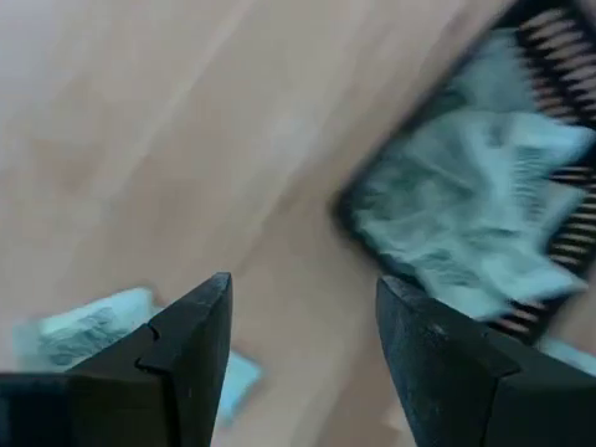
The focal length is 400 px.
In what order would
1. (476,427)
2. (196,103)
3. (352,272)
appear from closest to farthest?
(476,427) < (196,103) < (352,272)

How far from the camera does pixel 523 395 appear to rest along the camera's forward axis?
59 millimetres

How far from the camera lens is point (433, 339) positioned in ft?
0.275

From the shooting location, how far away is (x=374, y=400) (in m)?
0.214

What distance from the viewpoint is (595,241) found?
0.193 m

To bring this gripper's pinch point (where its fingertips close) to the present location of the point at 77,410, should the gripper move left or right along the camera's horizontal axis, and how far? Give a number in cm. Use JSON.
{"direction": "left", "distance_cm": 2.6}

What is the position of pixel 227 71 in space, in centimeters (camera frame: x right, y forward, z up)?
(-3.4, 19.4, 7.4)

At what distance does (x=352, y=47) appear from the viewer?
214 millimetres

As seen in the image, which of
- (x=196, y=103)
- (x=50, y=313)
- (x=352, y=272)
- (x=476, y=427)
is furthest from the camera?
(x=352, y=272)

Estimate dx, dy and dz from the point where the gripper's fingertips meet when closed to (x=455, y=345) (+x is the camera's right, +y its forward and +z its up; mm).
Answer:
(26, -34, -3)

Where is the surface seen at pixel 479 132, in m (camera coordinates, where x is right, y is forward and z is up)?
(0.092, 0.210, 0.046)

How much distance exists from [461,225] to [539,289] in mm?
44

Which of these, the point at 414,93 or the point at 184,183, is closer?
the point at 184,183

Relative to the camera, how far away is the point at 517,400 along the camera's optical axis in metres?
0.061

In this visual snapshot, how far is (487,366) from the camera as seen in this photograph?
0.219 feet

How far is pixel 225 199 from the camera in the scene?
0.631 feet

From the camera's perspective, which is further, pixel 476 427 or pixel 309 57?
pixel 309 57

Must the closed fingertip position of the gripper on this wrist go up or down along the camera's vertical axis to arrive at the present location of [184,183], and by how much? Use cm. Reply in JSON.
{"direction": "up", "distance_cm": 3.9}

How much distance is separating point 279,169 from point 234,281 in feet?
0.195

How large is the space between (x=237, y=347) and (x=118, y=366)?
14.0cm

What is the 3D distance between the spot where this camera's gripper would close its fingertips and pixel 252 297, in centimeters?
9.1

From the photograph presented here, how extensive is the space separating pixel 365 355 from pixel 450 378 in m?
0.141

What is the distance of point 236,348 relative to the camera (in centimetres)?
19.3

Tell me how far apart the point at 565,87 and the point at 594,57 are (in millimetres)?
19

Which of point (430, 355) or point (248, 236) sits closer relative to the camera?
point (430, 355)

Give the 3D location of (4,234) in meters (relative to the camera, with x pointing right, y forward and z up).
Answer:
(-0.126, 0.164, -0.004)

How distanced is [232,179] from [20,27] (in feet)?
0.371
